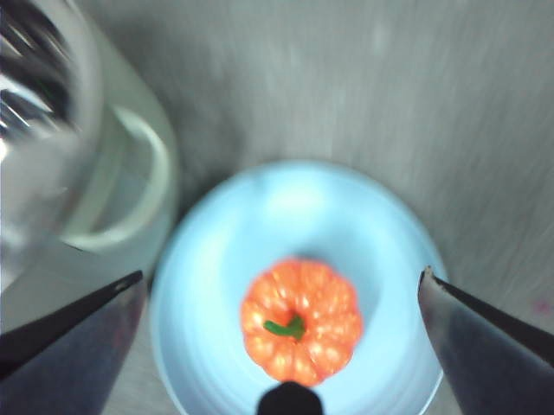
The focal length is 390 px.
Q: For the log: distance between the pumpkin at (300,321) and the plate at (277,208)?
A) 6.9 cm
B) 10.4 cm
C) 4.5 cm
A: B) 10.4 cm
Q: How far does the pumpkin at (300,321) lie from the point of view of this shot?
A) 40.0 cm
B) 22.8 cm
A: B) 22.8 cm
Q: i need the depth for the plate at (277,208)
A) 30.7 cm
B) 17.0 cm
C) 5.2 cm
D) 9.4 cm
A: A) 30.7 cm
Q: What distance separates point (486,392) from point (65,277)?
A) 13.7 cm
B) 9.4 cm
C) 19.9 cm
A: C) 19.9 cm
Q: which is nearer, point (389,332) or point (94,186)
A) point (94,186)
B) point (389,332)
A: A) point (94,186)
